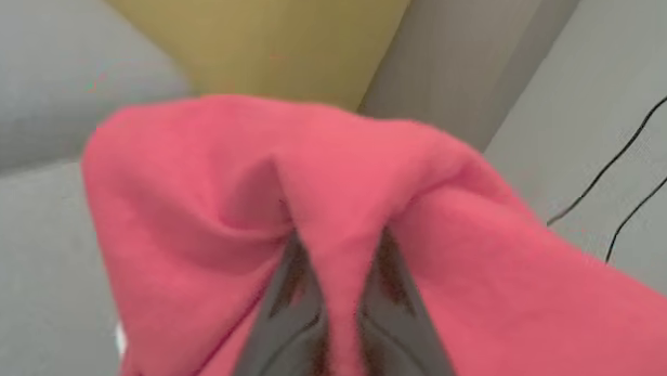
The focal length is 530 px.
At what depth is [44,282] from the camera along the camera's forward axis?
0.365 m

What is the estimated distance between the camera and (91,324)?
0.345m

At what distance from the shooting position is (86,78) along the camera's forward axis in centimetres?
61.9

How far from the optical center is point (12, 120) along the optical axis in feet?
1.816

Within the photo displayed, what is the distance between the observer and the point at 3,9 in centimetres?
63.2

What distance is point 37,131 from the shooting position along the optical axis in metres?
0.564
